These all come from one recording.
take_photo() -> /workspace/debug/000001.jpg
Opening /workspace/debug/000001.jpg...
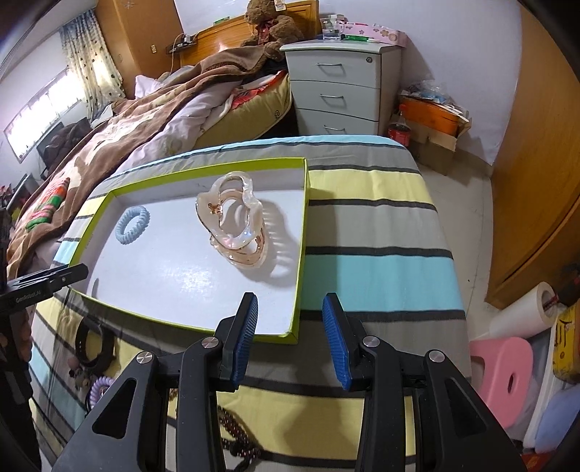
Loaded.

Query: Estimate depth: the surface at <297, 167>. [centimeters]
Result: ~19.3 centimeters.
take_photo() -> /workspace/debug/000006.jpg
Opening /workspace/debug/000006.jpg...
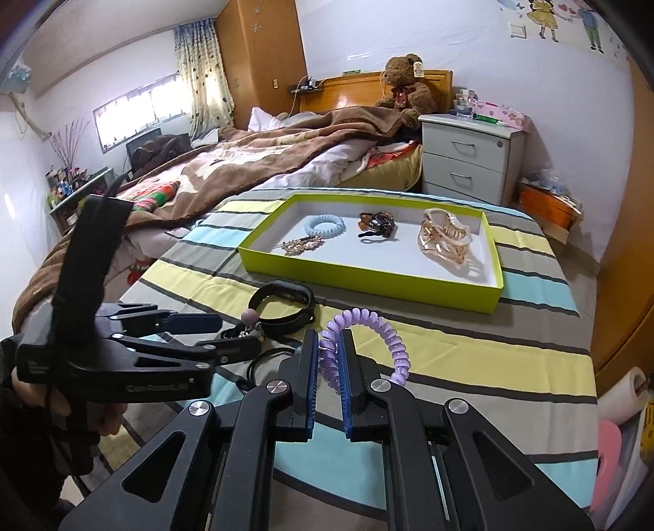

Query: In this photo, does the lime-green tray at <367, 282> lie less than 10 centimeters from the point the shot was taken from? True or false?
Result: False.
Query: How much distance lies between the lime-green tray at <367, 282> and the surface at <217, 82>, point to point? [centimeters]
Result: ~283.7 centimeters.
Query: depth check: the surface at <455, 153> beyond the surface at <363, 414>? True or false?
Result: True.
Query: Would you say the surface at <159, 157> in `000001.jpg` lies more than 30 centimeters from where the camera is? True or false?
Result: True.
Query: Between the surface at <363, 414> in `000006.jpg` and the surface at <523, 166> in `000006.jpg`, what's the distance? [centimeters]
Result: ~137.6 centimeters.
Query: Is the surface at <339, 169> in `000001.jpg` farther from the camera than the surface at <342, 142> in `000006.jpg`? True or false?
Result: False.
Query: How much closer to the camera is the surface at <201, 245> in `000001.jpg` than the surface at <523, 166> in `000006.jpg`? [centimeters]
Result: 67.5 centimeters.
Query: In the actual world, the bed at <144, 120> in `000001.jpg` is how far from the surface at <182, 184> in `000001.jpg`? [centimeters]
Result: ~91.1 centimeters.
